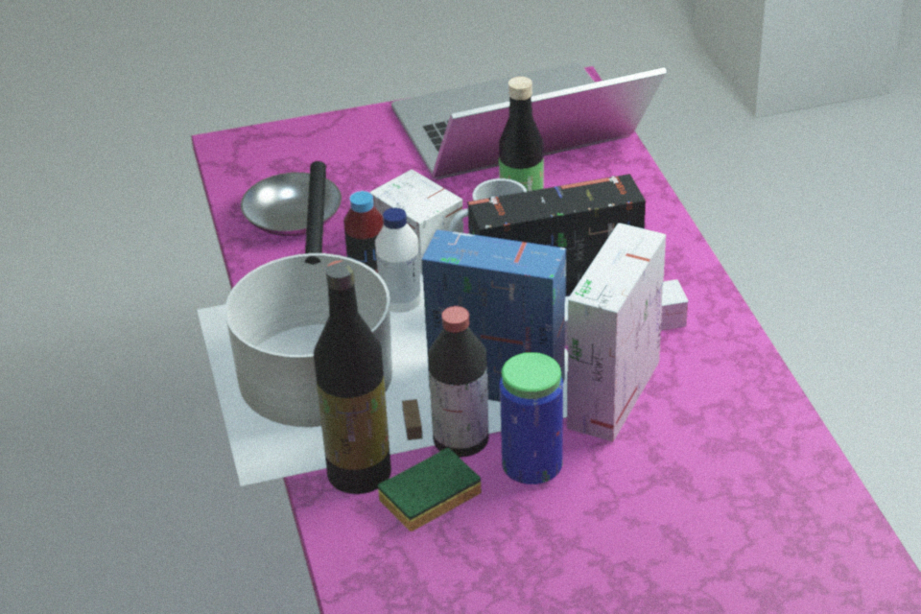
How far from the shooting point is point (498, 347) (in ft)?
6.782

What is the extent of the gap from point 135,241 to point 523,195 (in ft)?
5.302

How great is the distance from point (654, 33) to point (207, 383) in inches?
61.75

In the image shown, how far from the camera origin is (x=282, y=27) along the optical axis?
14.075 ft

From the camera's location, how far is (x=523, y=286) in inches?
78.63

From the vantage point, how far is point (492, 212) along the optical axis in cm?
216.0

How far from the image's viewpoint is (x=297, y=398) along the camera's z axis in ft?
6.788

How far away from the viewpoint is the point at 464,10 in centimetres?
432.7

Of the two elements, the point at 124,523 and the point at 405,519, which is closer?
the point at 405,519

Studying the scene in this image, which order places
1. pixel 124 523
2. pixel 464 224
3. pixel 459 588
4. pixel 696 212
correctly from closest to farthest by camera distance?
pixel 459 588, pixel 464 224, pixel 124 523, pixel 696 212

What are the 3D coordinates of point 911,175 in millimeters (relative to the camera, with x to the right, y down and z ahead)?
(967, -283, 3707)

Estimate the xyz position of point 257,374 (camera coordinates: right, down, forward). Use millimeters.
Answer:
(-243, 81, 2069)

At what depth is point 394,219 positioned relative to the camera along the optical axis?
86.23 inches

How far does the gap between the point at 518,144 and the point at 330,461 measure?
544 mm

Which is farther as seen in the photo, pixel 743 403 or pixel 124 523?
pixel 124 523

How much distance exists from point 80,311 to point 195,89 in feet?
2.733

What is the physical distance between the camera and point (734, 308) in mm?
2249
